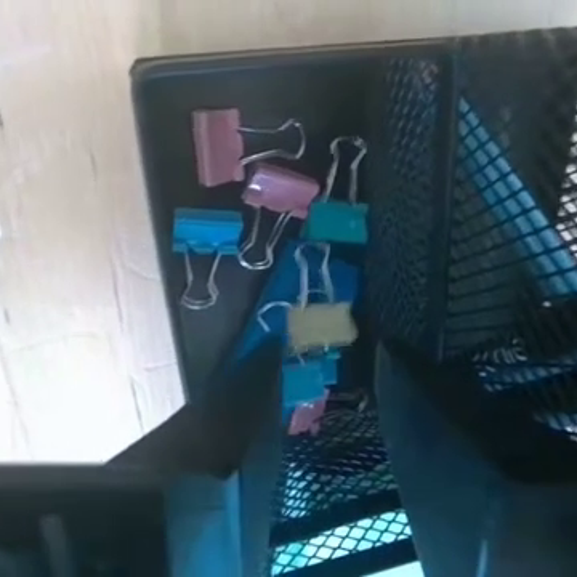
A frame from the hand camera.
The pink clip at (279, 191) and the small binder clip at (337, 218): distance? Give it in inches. 0.6 inches
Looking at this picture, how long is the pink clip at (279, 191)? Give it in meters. 0.015 meters
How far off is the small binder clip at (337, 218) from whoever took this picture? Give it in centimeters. 11.8 centimeters
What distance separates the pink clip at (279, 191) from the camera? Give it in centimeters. 11.4 centimeters
